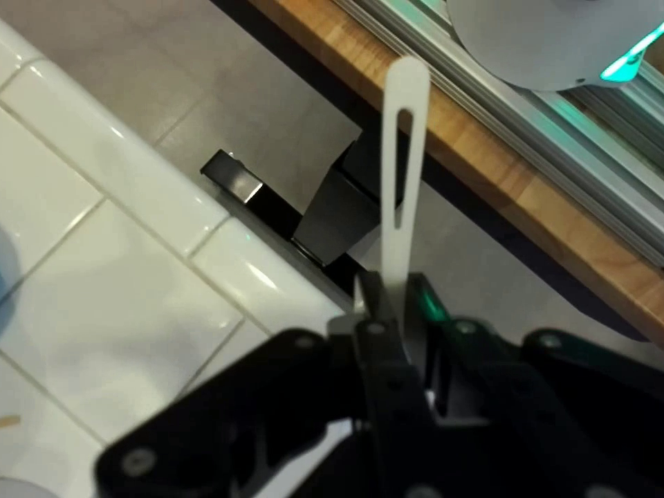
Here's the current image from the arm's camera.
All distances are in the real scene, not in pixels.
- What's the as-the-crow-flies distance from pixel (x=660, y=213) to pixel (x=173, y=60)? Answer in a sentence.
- The segment joining pixel (x=660, y=213) and pixel (x=173, y=60) has a length of 122.9 centimetres.
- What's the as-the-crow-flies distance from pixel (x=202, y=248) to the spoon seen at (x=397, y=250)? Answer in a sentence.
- The segment joining pixel (x=202, y=248) and the spoon seen at (x=397, y=250) has a length of 17.1 centimetres.
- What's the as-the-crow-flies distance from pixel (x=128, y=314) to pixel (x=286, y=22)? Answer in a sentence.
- The segment joining pixel (x=128, y=314) and pixel (x=286, y=22) has a length of 28.0 centimetres.
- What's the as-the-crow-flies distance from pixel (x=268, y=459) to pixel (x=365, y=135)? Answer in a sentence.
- The segment joining pixel (x=268, y=459) and pixel (x=365, y=135) has a length of 45.2 centimetres.
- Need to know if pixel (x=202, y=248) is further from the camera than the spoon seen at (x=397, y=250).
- Yes
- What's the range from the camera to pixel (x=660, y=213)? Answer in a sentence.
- From the viewpoint of this photo, pixel (x=660, y=213) is 40.6 centimetres away.
